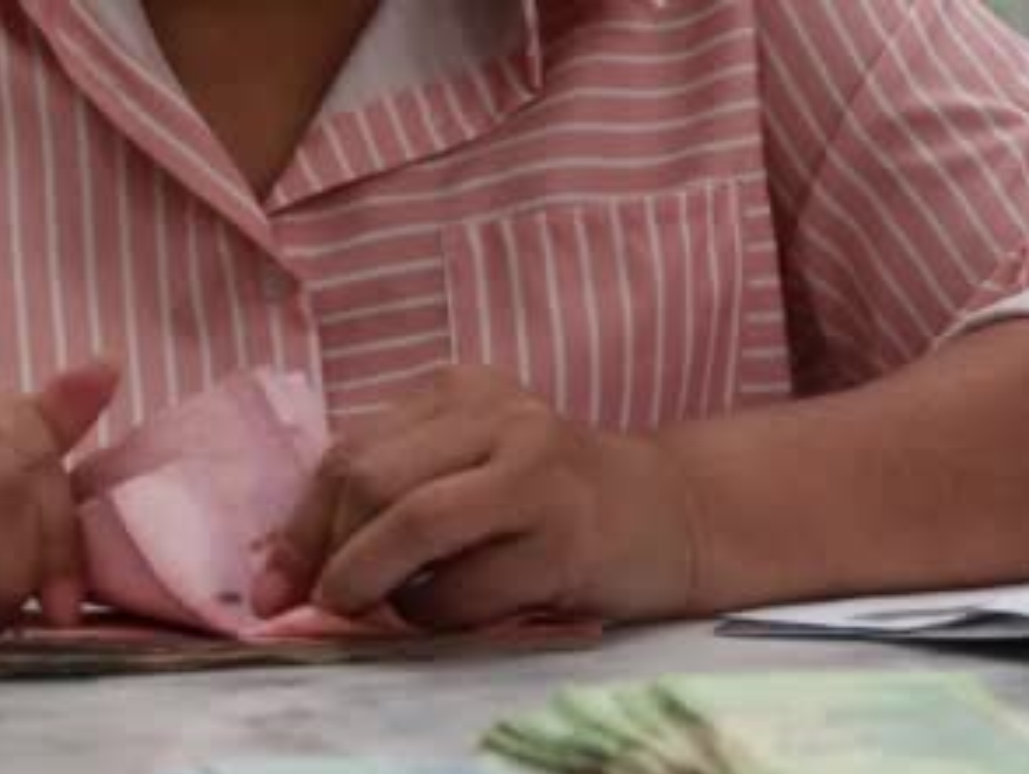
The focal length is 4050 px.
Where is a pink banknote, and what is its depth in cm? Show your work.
Pixel: (208, 509)
Endpoints: (152, 618), (281, 372)
Span in the image = √((281 − 152)² + (618 − 372)²) = 278 px
Physical span ≈ 8.9 cm
Depth = focal length × physical span ÷ span in the image = 4050 × 8.9 ÷ 278 = 129.7 cm
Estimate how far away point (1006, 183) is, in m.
1.635
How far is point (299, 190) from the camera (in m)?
1.559
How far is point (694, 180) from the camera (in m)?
1.630
